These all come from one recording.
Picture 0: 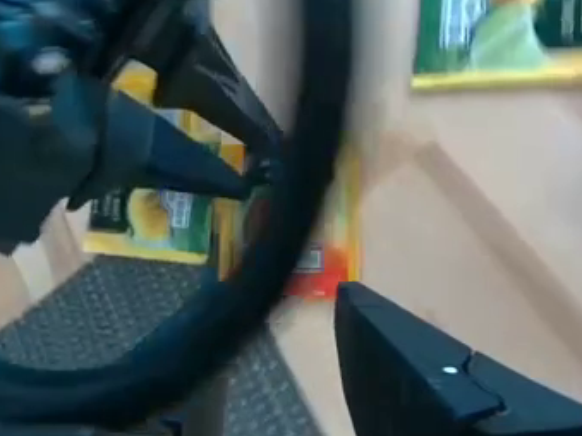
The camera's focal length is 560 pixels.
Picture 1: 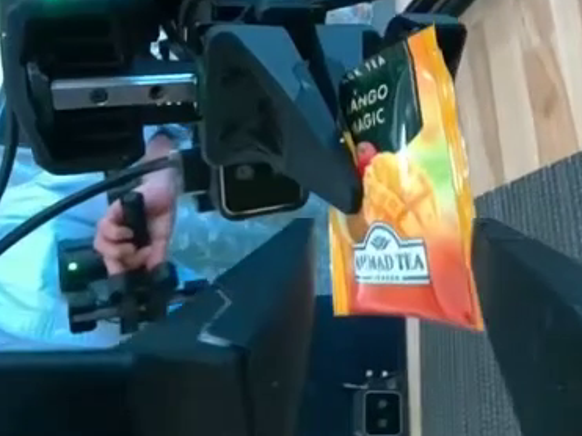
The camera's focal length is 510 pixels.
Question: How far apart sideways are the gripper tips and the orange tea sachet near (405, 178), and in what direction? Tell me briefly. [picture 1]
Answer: Something like 0.4 centimetres to the right.

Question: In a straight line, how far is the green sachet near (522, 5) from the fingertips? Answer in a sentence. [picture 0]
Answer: Distance is 18.8 centimetres.

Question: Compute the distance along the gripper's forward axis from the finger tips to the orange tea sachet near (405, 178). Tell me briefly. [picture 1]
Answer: Looks like 3.6 centimetres.

